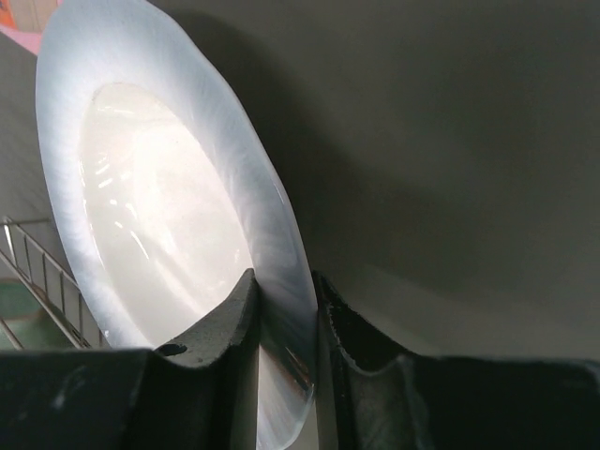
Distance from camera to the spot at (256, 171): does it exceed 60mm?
yes

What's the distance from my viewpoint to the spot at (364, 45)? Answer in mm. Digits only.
122

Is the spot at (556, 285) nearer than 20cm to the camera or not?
yes

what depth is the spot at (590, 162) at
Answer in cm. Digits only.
9.7

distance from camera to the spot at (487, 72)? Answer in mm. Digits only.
104

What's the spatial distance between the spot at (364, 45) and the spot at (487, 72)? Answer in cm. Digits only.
4.0

